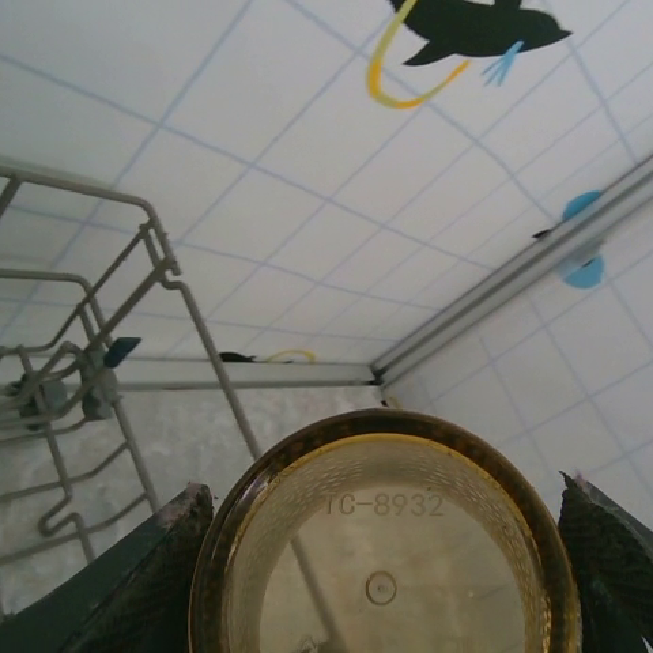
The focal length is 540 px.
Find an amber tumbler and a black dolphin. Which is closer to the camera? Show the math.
Amber tumbler: pixel (382, 531), depth ≈ 9.0 cm
Black dolphin: pixel (464, 27), depth ≈ 29.8 cm
Compare the depths: 9.0 < 29.8
Answer: amber tumbler
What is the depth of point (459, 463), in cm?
9.9
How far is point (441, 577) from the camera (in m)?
0.087
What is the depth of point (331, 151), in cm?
33.7
